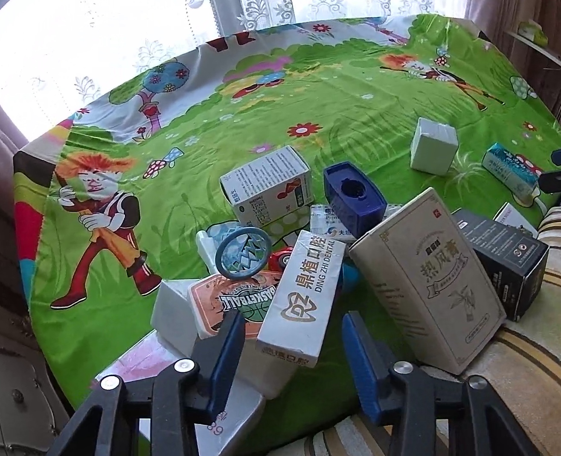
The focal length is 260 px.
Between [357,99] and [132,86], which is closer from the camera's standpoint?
[357,99]

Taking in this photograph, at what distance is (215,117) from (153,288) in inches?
10.69

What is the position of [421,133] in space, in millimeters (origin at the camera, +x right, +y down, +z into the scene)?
(130, -91, 209)

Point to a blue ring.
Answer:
(243, 253)

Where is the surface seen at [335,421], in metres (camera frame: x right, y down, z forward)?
(0.036, 0.129, 0.140)

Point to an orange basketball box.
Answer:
(222,304)

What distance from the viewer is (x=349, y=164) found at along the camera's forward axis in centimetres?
18.5

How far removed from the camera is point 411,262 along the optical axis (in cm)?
11.9

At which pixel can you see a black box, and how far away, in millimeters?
(506,261), 108 millimeters

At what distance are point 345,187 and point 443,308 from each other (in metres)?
0.102

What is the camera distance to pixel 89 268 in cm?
21.0

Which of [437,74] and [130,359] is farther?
[437,74]

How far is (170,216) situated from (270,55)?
439 millimetres

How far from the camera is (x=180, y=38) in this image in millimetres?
494

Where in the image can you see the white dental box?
(303, 298)

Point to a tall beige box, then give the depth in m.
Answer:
(429, 281), 0.116 m

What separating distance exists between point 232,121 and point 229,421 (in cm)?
34.8

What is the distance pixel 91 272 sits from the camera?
20.8cm

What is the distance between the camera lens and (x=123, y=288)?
0.694 ft

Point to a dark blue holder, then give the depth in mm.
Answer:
[354,197], 170 mm

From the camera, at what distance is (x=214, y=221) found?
24.2 centimetres

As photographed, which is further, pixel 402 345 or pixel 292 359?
pixel 402 345

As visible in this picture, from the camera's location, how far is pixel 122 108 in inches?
16.17
